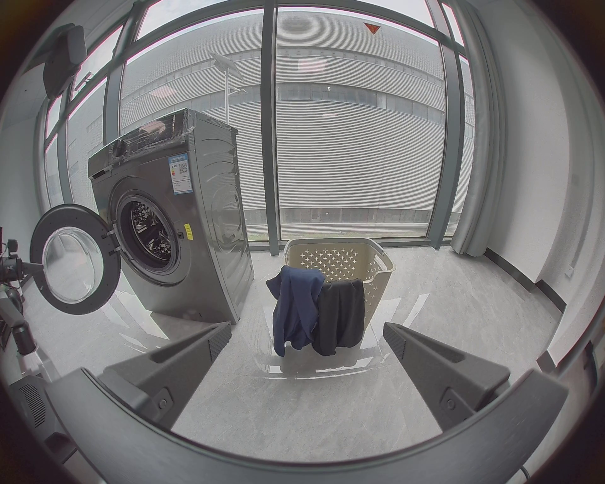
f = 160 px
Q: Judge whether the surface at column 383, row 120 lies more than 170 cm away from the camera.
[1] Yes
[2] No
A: 2
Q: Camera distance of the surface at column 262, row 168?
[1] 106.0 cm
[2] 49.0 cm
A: 1
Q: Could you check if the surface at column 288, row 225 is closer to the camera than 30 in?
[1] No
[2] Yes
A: 1
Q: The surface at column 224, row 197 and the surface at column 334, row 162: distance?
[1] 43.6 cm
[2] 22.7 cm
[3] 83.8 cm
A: 3
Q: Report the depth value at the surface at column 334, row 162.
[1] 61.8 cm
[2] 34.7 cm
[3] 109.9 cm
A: 3
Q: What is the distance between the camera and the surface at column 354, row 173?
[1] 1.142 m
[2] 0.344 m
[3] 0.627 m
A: 1
